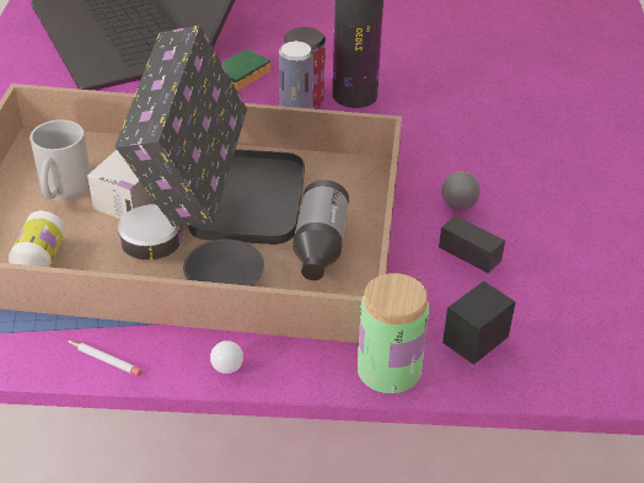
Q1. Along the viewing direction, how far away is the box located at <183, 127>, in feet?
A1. 4.3 feet

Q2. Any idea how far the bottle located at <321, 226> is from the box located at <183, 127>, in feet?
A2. 0.7 feet

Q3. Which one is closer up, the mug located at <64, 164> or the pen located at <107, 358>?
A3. the pen

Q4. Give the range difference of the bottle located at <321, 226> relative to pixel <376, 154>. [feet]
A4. -0.7 feet

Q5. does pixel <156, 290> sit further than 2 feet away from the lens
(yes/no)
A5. yes

